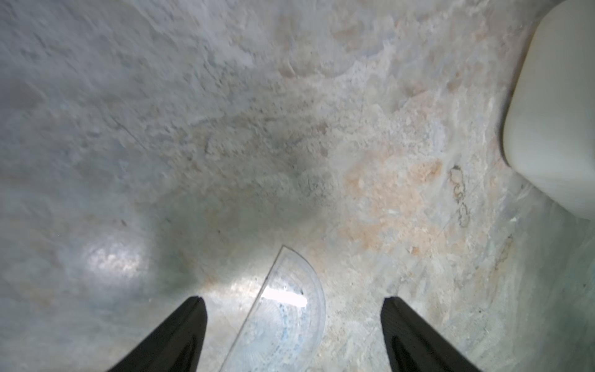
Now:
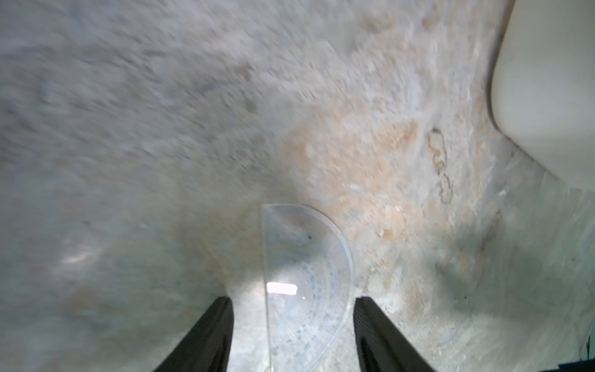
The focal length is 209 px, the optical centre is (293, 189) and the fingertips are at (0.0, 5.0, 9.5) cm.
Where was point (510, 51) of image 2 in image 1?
[520, 106]
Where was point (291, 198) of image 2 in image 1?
[346, 218]
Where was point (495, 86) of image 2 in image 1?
[506, 131]
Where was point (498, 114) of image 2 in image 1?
[509, 153]
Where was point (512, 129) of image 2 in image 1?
[521, 167]
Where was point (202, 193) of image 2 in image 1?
[288, 213]
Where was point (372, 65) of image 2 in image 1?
[409, 120]
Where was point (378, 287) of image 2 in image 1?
[406, 295]
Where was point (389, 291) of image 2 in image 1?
[414, 299]
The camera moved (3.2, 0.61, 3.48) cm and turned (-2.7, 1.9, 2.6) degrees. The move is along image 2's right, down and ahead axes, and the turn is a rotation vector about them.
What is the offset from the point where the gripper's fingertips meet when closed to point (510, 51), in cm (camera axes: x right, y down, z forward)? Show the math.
Same point in image 1: (520, 106)
Lens distortion: small
Corrected for the turn = (520, 106) rotated by (2.7, -1.9, -2.6) degrees = (506, 87)
Disparity in y = 87 − 51 = 36 px
Pixels from centre = 87 − 189 = -102 px
Depth = (focal length × move down − pixels from centre × move ahead) / disparity = (209 × 0.61 − (-102) × 3.48) / 36 = (127.49 − (-354.96)) / 36 = 482.45 / 36 = 13.4 cm
Right of the camera ≈ 14.0 cm
Down from the camera ≈ -8.3 cm
From the fingertips = (right, down, depth) − fingertips = (14.0, -8.3, 13.4) − (0.0, 5.0, 9.5) = (14.0, -13.3, 3.9) cm
Is that point where the fingertips would close? no
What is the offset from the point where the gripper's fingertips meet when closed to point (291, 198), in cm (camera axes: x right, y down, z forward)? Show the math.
Same point in image 1: (346, 218)
Lens distortion: small
Corrected for the turn = (346, 218) rotated by (2.7, -1.9, -2.6) degrees = (339, 206)
Disparity in x = 339 − 291 = 48 px
Pixels from centre = 339 − 293 = 46 px
Depth = (focal length × move right − pixels from centre × move ahead) / disparity = (209 × 3.2 − 46 × 3.48) / 48 = (668.8 − 160.08) / 48 = 508.72 / 48 = 10.6 cm
Right of the camera = (x − centre x) × depth / focal length = (291 − 293) × 10.6 / 209 = -0.1 cm
Down from the camera = (y − centre y) × depth / focal length = (198 − 189) × 10.6 / 209 = 0.5 cm
From the fingertips = (right, down, depth) − fingertips = (-0.1, 0.5, 10.6) − (0.0, 5.0, 9.5) = (-0.1, -4.5, 1.1) cm
Is that point where the fingertips would close? no
